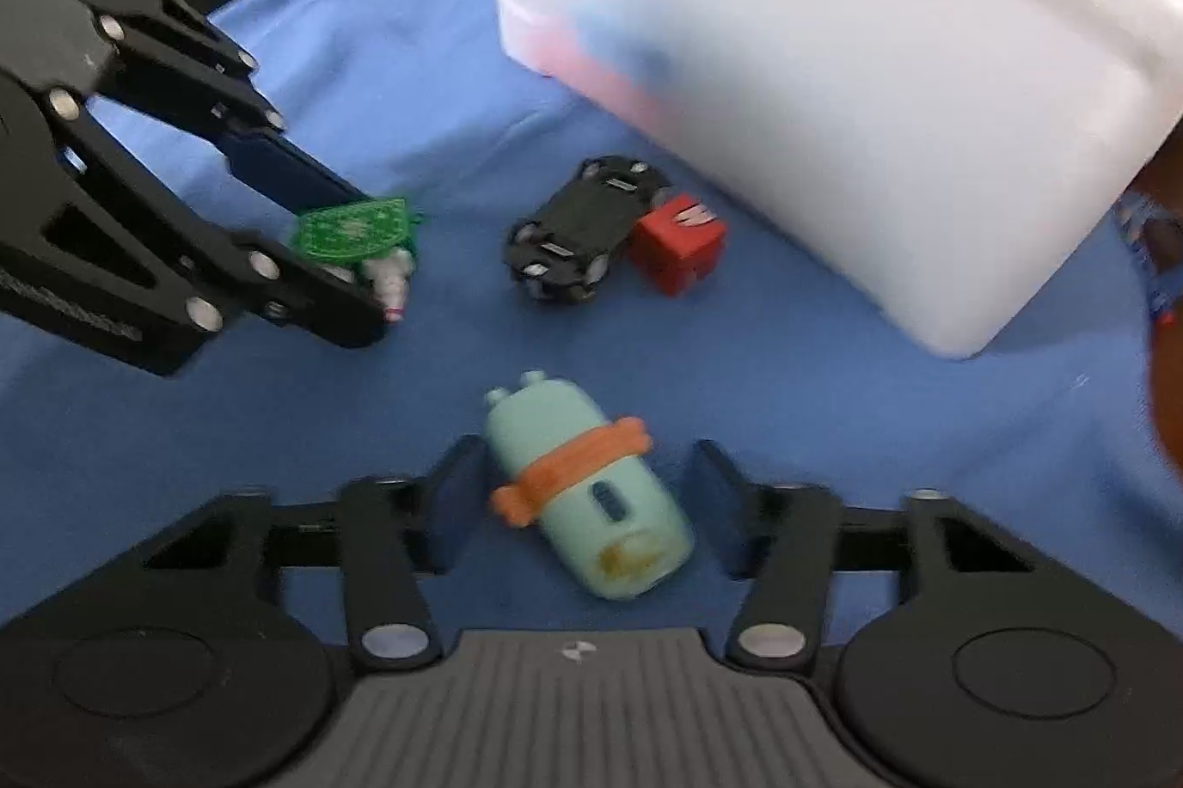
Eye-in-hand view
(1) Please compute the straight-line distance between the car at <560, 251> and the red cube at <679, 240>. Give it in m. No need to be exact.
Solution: Looks like 0.03 m.
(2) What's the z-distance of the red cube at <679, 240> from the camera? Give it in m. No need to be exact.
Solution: I'd say 0.18 m.
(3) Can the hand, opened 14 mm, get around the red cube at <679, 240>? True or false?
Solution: false
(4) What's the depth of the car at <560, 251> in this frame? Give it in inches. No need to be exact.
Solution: The car at <560, 251> sits about 7 in away.
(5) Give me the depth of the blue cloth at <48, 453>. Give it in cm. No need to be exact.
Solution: The depth is 15 cm.
